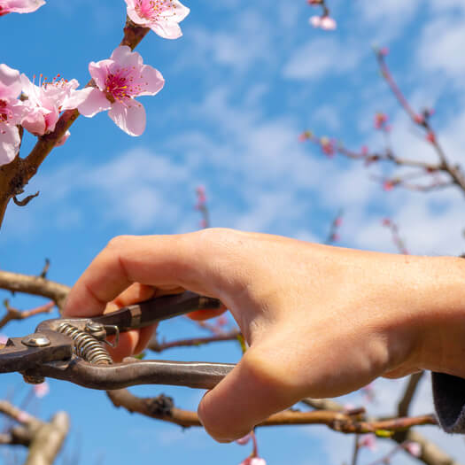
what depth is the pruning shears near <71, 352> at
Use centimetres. 38.1 cm
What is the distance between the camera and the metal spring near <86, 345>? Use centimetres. 40.6 cm
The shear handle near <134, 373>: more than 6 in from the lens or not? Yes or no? yes
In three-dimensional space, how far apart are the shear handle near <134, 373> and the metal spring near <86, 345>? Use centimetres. 3.9 cm
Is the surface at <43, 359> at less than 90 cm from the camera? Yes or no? yes
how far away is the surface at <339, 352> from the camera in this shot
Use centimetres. 34.4 cm
